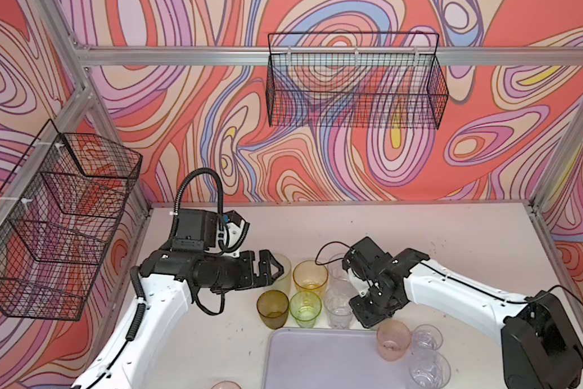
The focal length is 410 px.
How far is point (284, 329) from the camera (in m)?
0.965
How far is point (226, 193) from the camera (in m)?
1.240
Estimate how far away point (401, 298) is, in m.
0.676
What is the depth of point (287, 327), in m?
0.975
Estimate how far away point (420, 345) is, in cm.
94.3
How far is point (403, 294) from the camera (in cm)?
66.5
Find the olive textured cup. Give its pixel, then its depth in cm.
(273, 305), 97.5 cm
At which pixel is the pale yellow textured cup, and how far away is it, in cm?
(283, 283), 94.5 cm
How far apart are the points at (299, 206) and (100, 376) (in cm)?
87.5
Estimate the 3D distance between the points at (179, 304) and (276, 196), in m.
0.741
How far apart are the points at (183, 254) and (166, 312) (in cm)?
10.2
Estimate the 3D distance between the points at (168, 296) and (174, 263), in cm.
6.1
